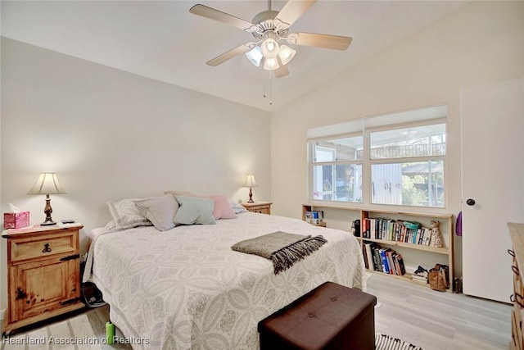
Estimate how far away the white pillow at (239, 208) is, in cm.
335.7
